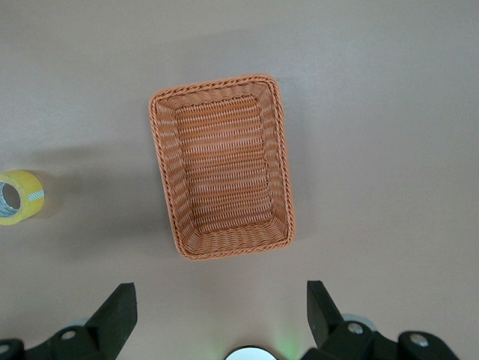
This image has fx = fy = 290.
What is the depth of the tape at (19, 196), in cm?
60.9
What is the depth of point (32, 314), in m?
0.690
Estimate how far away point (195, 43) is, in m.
0.561
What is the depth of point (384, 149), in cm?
59.7
